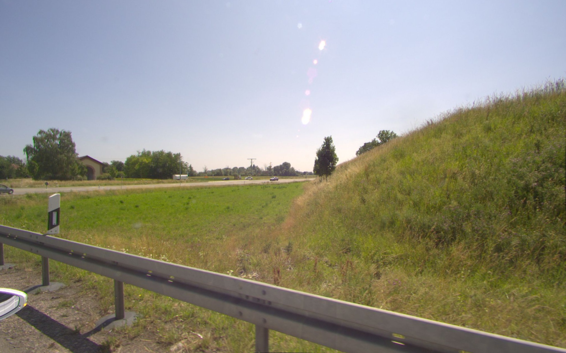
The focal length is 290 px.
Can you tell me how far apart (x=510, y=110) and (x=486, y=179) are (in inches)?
200

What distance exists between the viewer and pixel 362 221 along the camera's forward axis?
12.4 meters

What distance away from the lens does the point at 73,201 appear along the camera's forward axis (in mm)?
38750

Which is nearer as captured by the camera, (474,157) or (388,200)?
(474,157)

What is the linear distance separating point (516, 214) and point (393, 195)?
14.9 ft

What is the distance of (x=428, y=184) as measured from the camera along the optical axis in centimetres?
1105

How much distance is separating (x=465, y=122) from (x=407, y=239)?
8.50 metres

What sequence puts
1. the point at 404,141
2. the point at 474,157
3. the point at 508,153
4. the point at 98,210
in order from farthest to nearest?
the point at 98,210, the point at 404,141, the point at 474,157, the point at 508,153

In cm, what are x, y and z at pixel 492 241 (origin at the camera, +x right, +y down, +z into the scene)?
(544, 149, 752)

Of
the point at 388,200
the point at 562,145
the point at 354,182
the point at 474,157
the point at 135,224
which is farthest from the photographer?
the point at 135,224

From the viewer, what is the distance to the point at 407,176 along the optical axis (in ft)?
43.6

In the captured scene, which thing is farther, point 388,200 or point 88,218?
point 88,218

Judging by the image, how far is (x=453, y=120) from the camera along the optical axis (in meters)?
15.2

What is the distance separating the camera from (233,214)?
26.7m

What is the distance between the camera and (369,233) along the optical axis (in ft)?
34.7

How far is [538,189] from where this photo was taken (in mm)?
7900

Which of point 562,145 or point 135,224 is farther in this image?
point 135,224

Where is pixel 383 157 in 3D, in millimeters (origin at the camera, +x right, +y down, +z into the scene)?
(6613, -1541, 18999)

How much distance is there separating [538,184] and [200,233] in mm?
16429

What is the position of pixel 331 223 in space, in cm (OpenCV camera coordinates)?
(235, 196, 1421)

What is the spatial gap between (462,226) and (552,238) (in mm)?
2184

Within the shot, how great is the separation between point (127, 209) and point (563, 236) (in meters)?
32.2

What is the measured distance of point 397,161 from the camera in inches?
643
